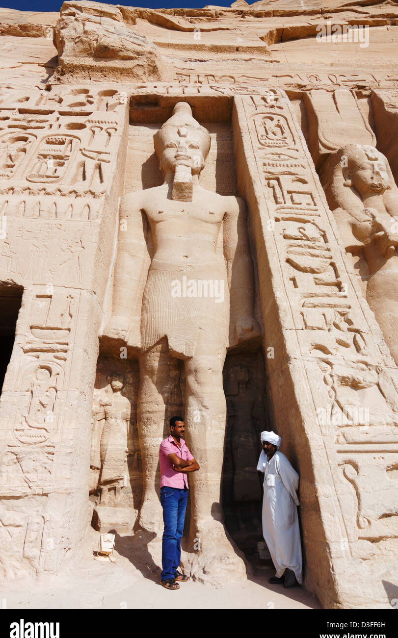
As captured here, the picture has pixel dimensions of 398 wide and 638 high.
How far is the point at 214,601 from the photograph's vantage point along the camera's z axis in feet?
9.30

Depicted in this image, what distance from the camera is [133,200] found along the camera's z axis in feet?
18.3

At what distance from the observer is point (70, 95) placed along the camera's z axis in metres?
6.68

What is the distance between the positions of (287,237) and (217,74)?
4692 mm

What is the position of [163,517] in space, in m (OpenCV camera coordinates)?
(-0.26, 1.47, 3.33)

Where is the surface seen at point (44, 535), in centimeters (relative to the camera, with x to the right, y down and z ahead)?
(-110, 155, 319)

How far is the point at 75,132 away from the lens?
5.85 meters

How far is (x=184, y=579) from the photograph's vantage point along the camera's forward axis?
10.7 ft

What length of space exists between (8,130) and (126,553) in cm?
526

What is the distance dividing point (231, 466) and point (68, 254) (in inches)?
106

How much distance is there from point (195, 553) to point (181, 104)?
6029mm

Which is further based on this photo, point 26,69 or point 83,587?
point 26,69

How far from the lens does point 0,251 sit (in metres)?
4.38

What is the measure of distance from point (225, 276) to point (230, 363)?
100 centimetres

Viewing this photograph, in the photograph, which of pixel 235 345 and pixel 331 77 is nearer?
pixel 235 345

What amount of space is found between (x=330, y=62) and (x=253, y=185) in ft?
17.0

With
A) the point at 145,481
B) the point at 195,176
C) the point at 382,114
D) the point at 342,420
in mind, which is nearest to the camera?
the point at 342,420

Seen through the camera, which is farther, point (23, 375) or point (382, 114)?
point (382, 114)

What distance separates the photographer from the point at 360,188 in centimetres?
585

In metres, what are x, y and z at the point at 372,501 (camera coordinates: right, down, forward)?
(1.21, 1.27, 3.11)

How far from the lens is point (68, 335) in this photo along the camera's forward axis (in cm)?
395

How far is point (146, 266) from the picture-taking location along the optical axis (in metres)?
5.26

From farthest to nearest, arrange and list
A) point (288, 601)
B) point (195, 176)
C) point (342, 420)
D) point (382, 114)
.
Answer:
point (382, 114) → point (195, 176) → point (342, 420) → point (288, 601)
